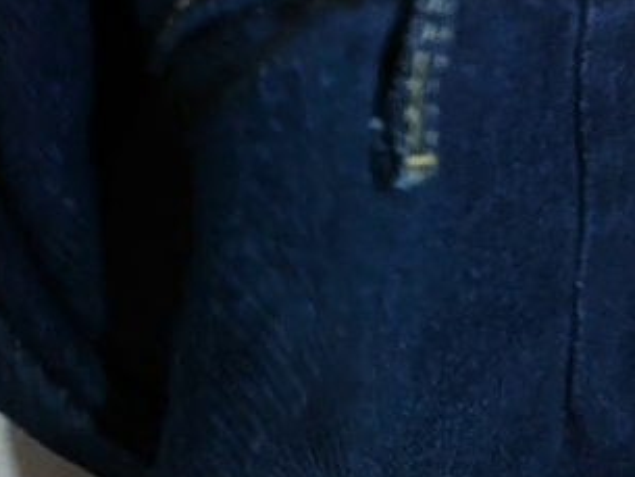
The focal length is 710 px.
<question>pixel (x=606, y=1) further from lens than pixel (x=51, y=53)
(yes/no)</question>
<answer>yes</answer>
<question>What's the camera depth reading for pixel (x=290, y=19)?</question>
<answer>74 mm</answer>
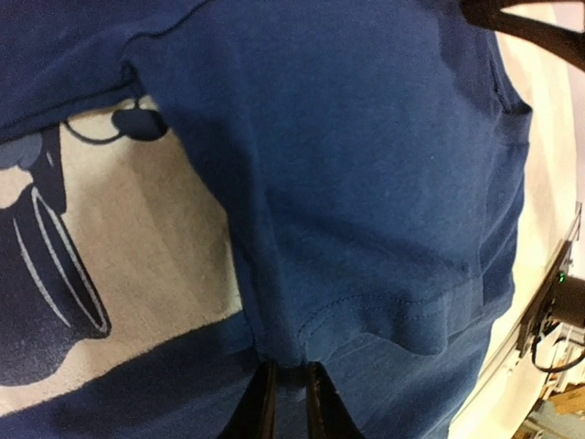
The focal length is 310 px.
<question>pixel (x=37, y=211) further from lens than pixel (x=484, y=375)
(yes/no)</question>
<answer>no</answer>
<question>What's the camera depth reading for pixel (x=173, y=194)?</question>
<answer>83 mm</answer>
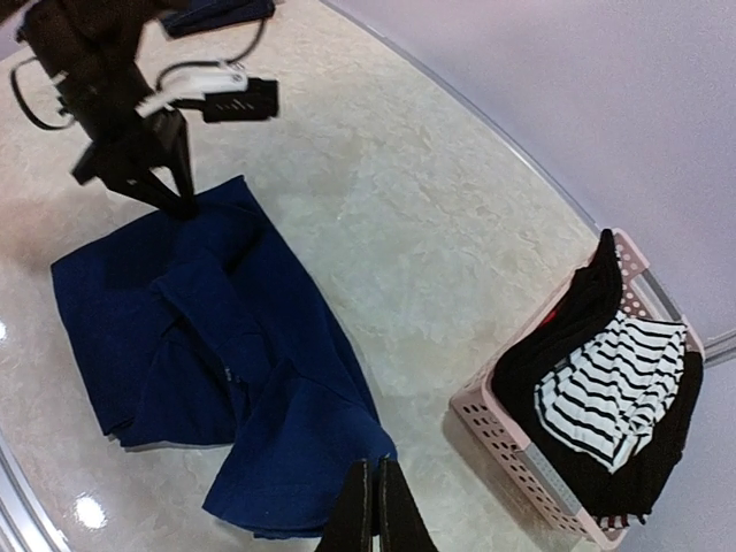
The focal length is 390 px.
<question>pixel (x=681, y=196) further from lens than pixel (x=616, y=190)
(yes/no)</question>
<answer>no</answer>
<question>What's the camera depth reading for pixel (x=553, y=142)?</question>
<answer>516 mm</answer>
